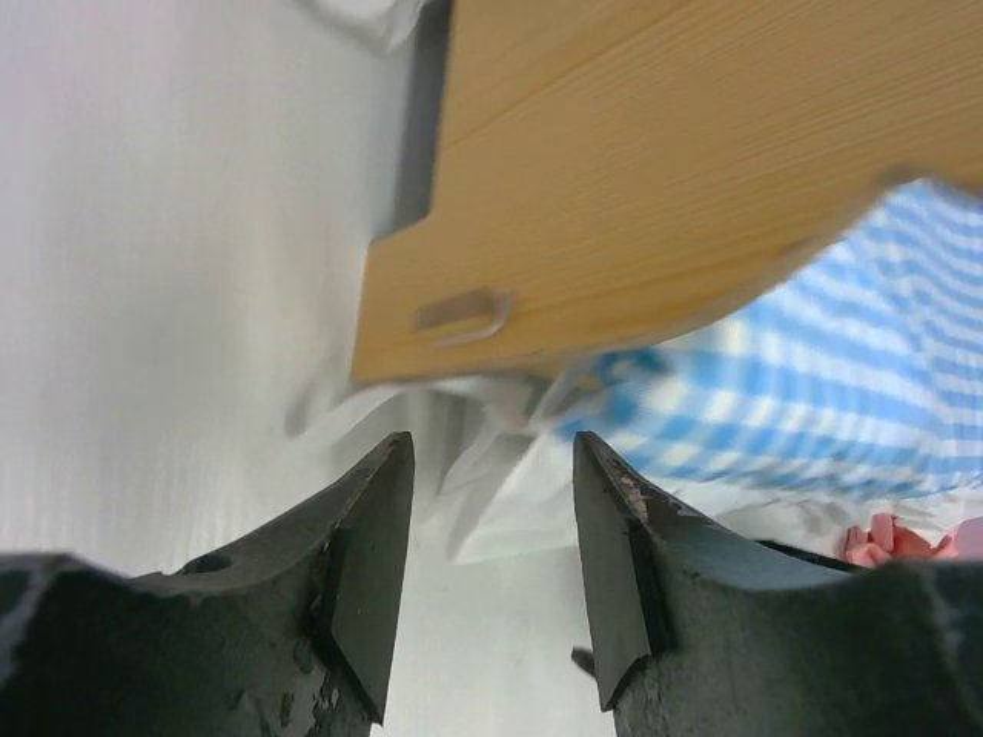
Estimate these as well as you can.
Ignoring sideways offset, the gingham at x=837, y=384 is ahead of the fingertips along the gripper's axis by 49 mm.
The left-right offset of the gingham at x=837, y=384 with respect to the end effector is 123 mm right.
